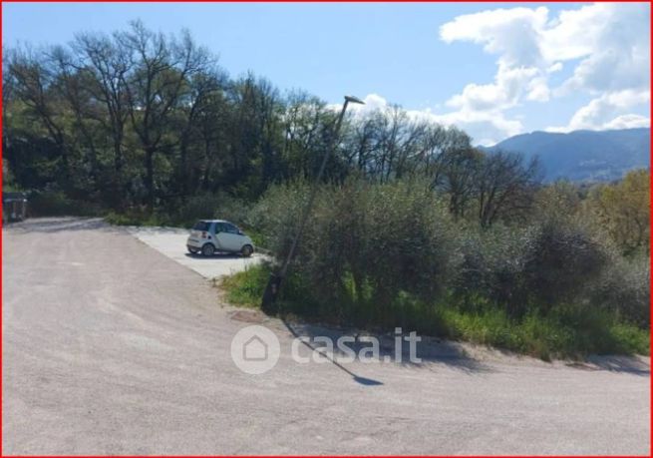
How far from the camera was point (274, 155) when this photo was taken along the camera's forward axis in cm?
5656

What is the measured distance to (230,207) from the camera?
41688 mm

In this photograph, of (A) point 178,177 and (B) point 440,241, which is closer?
(B) point 440,241

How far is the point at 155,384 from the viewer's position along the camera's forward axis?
719 cm

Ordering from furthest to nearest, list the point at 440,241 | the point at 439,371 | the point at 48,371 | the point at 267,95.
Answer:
the point at 267,95
the point at 440,241
the point at 439,371
the point at 48,371

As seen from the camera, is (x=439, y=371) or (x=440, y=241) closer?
(x=439, y=371)

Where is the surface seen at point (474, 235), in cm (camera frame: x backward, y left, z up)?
(-1670, -444, -21)

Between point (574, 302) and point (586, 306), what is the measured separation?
0.62m

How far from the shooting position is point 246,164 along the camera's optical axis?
55.0 meters

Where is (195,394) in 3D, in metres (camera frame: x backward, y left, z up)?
(-6.86, 1.61, -2.05)

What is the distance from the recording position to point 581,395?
28.1ft

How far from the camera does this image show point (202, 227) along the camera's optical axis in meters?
25.9

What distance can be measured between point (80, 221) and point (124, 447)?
39.3m

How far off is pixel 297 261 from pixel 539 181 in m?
52.5

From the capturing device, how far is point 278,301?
46.2 feet

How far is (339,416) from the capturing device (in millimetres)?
6336

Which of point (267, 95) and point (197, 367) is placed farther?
point (267, 95)

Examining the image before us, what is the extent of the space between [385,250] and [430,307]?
1.75 m

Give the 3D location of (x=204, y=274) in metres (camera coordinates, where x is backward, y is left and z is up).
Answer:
(-19.14, 4.19, -1.58)

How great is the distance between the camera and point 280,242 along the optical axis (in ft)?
48.5

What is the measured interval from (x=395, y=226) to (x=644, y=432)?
25.0 ft

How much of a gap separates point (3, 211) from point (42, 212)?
949 centimetres

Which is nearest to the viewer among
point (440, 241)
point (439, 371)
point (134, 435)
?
point (134, 435)
